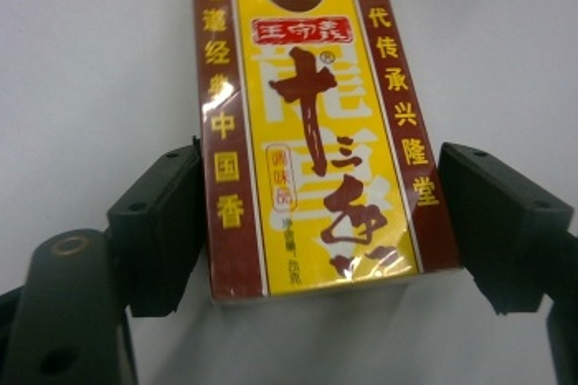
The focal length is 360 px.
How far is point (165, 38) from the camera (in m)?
0.120
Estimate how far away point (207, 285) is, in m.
0.096
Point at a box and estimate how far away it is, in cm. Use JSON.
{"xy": [327, 215], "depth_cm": 7.6}
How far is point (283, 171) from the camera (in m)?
0.078
